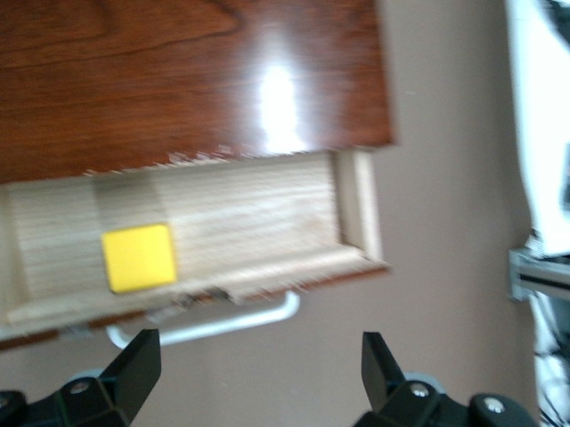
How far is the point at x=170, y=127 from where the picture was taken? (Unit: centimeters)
Estimated at 24.4 cm.
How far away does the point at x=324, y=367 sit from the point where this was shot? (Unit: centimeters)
It's roughly 49.7 cm from the lens.
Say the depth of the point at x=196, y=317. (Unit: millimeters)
Depth: 377 mm.
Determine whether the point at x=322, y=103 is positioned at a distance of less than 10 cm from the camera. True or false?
false
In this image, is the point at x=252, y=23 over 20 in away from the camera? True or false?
false
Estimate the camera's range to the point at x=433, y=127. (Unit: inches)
Estimated at 21.1 in.
